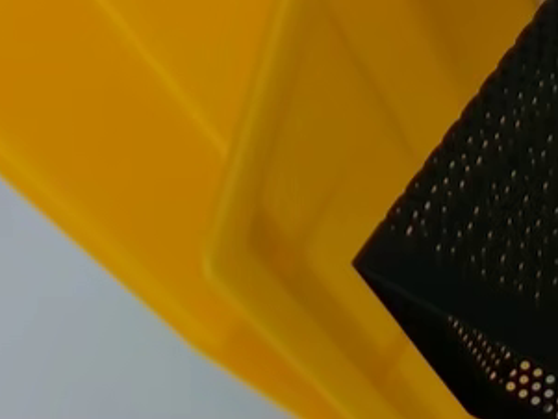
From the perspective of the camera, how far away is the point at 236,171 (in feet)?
0.755

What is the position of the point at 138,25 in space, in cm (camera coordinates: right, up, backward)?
(-4.4, 5.8, -36.0)

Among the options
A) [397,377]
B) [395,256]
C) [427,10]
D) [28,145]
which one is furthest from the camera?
[28,145]

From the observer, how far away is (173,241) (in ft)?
1.338

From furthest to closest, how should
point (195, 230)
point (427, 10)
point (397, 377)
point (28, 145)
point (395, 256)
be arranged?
point (195, 230)
point (28, 145)
point (397, 377)
point (427, 10)
point (395, 256)

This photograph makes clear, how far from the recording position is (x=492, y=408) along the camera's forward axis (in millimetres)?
247

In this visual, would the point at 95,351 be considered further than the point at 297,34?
Yes

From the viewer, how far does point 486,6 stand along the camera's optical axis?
28.6 centimetres

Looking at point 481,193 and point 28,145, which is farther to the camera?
point 28,145

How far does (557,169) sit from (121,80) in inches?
8.14

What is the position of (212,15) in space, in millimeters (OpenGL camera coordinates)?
(-22, 64, -378)

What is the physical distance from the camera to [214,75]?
0.390 metres

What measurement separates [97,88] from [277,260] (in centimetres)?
13.2

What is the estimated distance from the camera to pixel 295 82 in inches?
9.28

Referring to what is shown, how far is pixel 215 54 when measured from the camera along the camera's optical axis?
15.20 inches

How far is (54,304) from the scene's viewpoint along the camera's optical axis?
1.838ft

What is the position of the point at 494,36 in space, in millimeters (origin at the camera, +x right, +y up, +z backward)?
(55, 44, -292)

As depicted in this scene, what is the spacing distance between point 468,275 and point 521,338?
0.015m

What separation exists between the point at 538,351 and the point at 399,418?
0.147 metres

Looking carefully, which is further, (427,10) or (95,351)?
(95,351)

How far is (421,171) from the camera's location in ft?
0.651

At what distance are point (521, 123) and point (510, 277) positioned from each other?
3.1 cm

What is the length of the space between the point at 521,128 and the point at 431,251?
0.027 m
